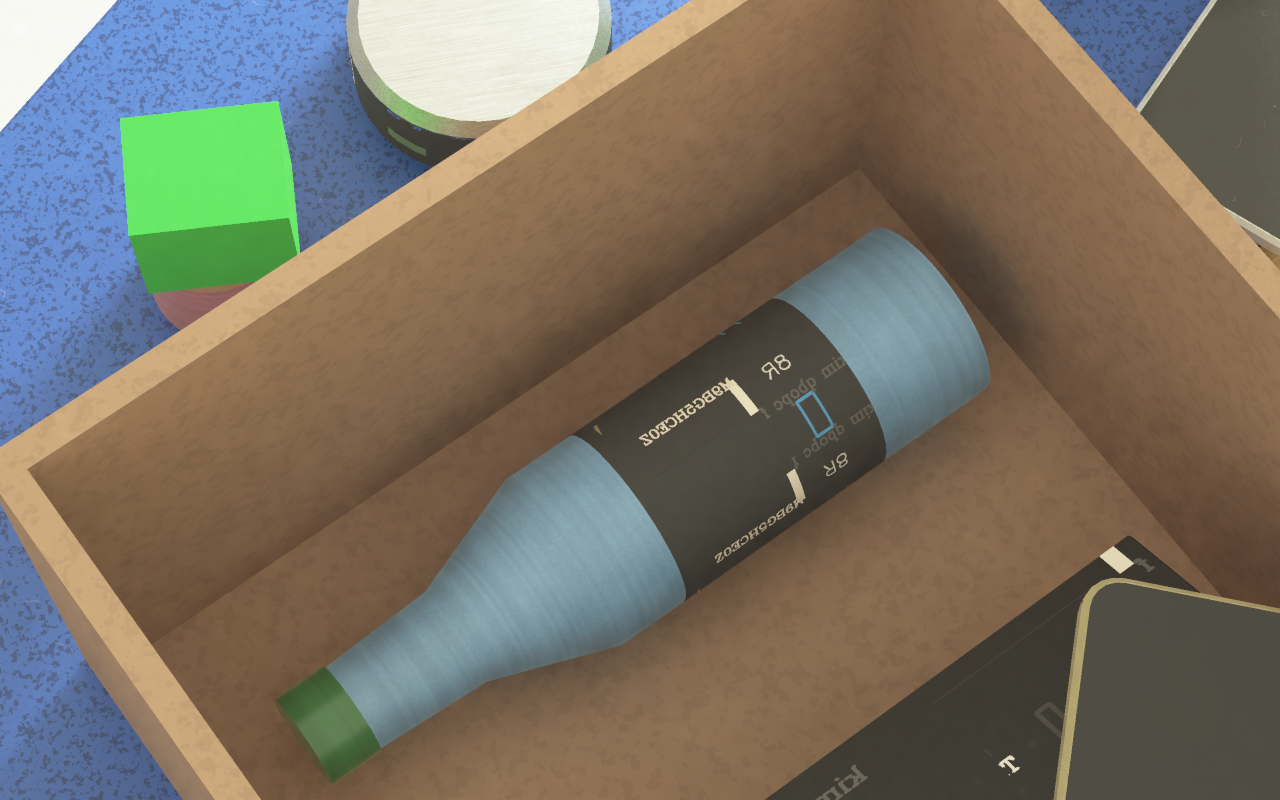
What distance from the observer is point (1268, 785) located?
0.782 m

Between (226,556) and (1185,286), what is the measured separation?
0.959 ft

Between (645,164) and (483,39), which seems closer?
(645,164)

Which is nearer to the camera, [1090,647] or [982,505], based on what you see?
[1090,647]

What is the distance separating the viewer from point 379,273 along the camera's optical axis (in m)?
0.805

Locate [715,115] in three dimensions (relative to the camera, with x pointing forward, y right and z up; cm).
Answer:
(86.7, 2.2, 8.1)

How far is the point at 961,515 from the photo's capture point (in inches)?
36.95

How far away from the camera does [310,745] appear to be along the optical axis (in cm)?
86.4

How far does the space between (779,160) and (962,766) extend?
21.5 cm

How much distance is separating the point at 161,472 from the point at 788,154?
8.98 inches

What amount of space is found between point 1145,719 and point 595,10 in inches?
12.24

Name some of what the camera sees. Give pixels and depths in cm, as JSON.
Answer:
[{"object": "block", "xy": [209, 195], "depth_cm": 89.1}]

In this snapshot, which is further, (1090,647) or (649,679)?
(649,679)

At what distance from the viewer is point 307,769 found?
0.906 metres

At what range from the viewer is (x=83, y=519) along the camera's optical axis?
2.661ft

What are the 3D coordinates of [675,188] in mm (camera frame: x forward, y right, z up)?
(893, 10, 62)

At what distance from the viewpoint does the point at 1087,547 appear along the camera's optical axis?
0.935 meters

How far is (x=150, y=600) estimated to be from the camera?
2.920ft
